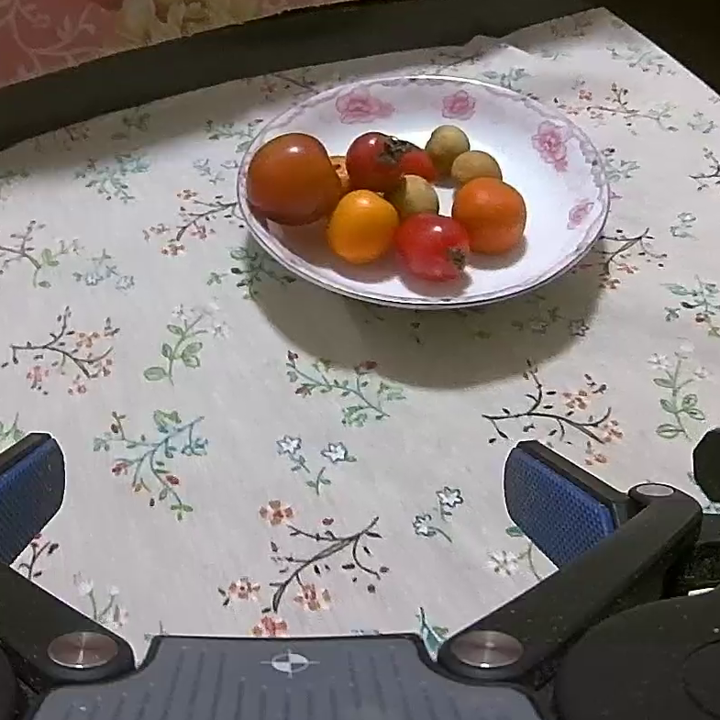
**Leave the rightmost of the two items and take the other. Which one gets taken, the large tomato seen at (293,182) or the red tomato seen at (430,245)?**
the large tomato

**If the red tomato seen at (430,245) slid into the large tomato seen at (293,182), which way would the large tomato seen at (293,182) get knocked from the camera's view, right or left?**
left

